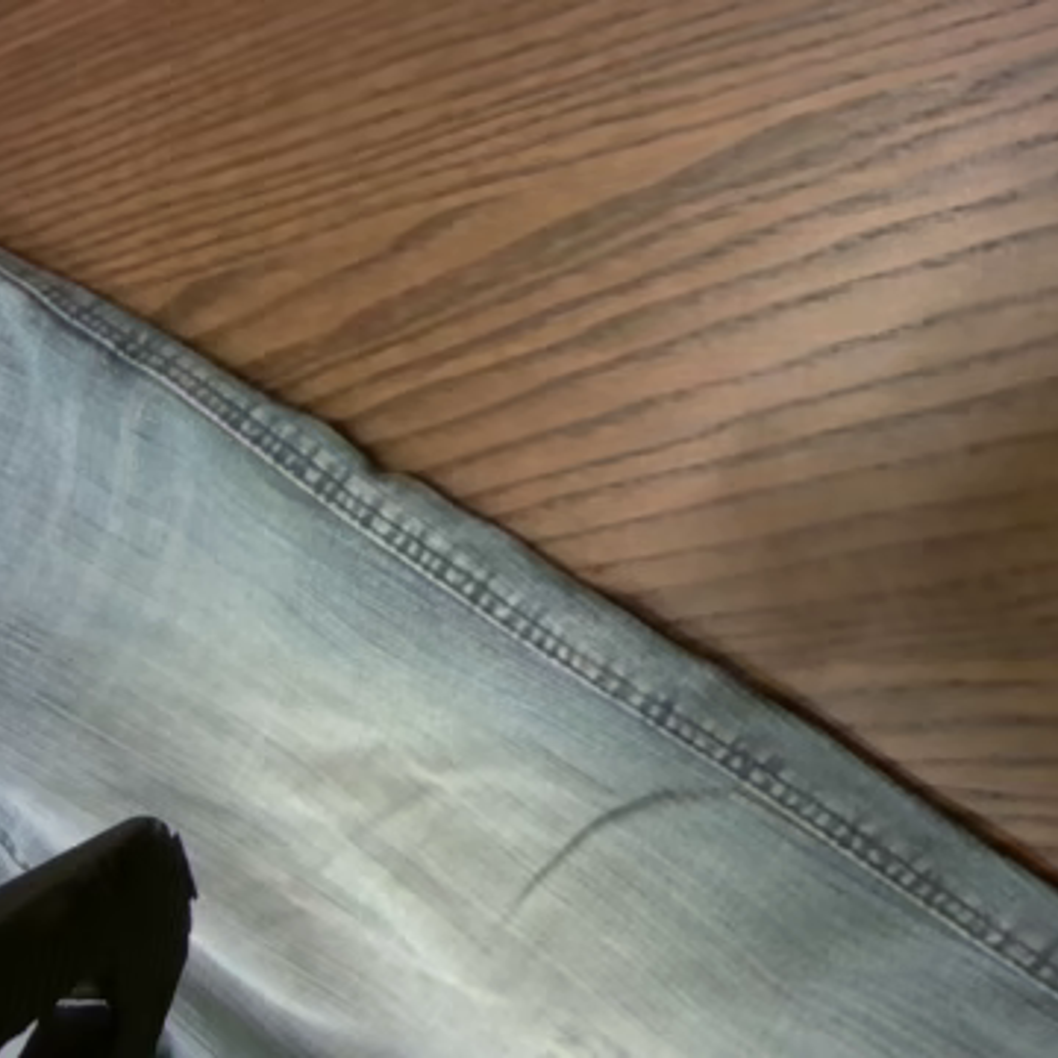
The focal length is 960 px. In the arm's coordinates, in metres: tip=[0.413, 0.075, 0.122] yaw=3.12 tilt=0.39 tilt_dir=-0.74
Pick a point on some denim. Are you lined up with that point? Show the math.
Denim: at (101, 612)
Spot straight below the gripper: (803, 582)
Error right in the image ≈ -0.210 m
Error up in the image ≈ -0.026 m
Image right, in the arm's axes = (cos(yaw), sin(yaw)) = (cos(3.12), sin(3.12)) = (-1.000, 0.022)
Image up, in the arm's axes = (-sin(yaw), cos(yaw)) = (-0.022, -1.000)
Move = error right × image right + error up × image up = -0.210 × (-1.000, 0.022) + (-0.026) × (-0.022, -1.000) = (0.211, 0.021) m
New position = tip + move = (0.413, 0.075) + (0.211, 0.021) = (0.624, 0.096) m
Distance to move = √(0.211² + 0.021²) = 0.212 m
Lined up (within 0.02 m)? 0.212 ≥ 0.02, so no
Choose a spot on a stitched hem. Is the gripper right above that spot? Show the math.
Stitched hem: at (298, 454)
Spot straight below the gripper: (803, 582)
Error right in the image ≈ -0.136 m
Error up in the image ≈ 0.025 m
Image right, in the arm's axes = (cos(yaw), sin(yaw)) = (cos(3.12), sin(3.12)) = (-1.000, 0.022)
Image up, in the arm's axes = (-sin(yaw), cos(yaw)) = (-0.022, -1.000)
Move = error right × image right + error up × image up = -0.136 × (-1.000, 0.022) + 0.025 × (-0.022, -1.000) = (0.135, -0.028) m
New position = tip + move = (0.413, 0.075) + (0.135, -0.028) = (0.548, 0.047) m
Distance to move = √(0.135² + (-0.028)²) = 0.138 m
Lined up (within 0.02 m)? 0.138 ≥ 0.02, so no
